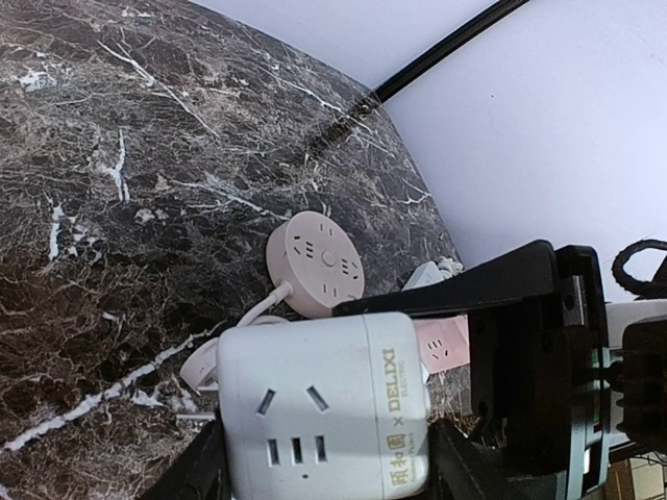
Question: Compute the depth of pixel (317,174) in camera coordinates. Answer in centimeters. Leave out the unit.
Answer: 43.9

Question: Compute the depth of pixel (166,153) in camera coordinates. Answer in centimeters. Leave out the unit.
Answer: 27.9

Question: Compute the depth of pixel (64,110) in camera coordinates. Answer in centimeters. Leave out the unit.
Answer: 21.6

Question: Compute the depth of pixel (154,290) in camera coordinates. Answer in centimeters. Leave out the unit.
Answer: 22.4

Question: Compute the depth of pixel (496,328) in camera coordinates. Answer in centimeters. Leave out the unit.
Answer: 14.2

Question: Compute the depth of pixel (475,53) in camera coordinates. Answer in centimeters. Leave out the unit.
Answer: 71.0

